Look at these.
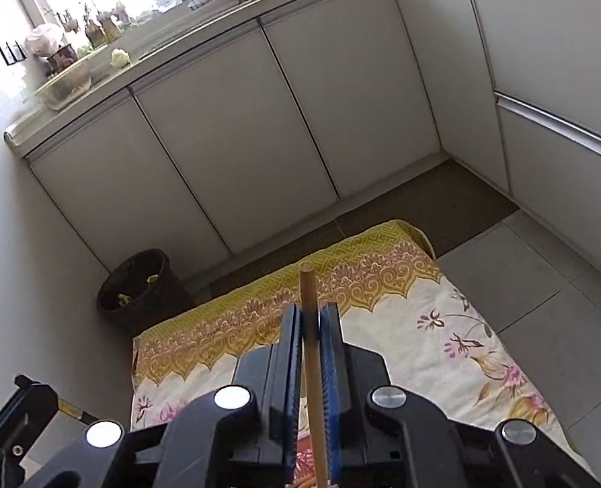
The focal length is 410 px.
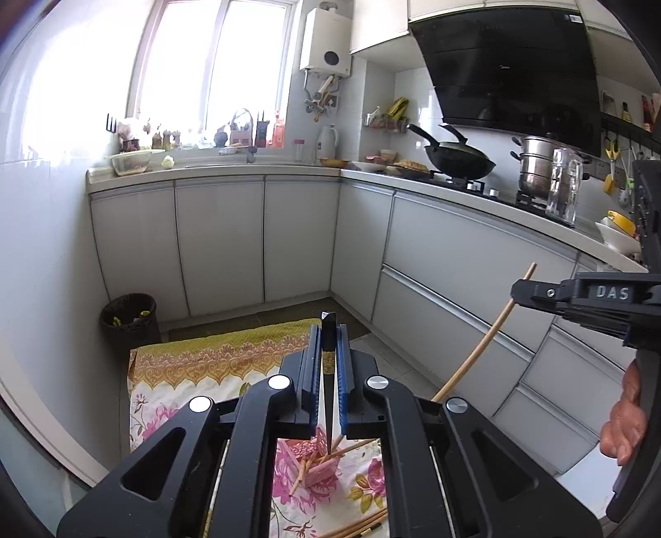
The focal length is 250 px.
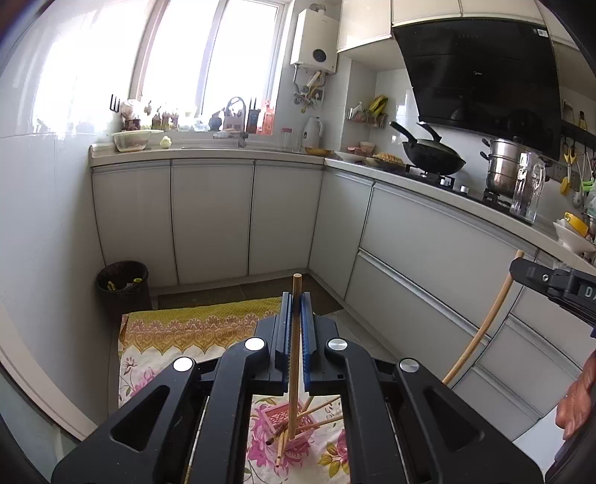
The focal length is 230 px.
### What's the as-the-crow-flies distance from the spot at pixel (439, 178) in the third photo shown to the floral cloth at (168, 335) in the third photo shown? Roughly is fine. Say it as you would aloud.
Forty-five inches

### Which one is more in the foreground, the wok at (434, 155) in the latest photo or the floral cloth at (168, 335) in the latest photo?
The floral cloth

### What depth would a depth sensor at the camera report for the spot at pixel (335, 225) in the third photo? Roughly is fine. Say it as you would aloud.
Forty-eight inches

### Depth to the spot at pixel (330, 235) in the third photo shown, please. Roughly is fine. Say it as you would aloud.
Forty-nine inches

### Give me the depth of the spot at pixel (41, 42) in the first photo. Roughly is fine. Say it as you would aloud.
Forty-nine inches

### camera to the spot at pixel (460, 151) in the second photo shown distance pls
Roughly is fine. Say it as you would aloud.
Thirty-three inches

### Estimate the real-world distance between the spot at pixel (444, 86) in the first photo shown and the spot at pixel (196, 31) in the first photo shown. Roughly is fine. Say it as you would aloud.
Twenty-eight inches

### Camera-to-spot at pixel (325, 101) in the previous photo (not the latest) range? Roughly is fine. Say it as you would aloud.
Fifty-nine inches

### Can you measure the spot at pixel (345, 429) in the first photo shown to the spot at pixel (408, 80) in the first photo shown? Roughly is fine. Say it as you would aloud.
Fifty-one inches

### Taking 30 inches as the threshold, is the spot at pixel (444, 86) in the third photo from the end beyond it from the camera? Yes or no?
Yes

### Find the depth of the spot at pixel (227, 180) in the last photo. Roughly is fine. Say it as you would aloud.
Forty inches

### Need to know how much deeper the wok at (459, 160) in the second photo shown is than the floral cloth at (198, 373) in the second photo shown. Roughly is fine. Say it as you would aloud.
Thirteen inches

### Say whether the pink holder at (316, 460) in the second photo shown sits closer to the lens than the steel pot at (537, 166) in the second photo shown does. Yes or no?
Yes

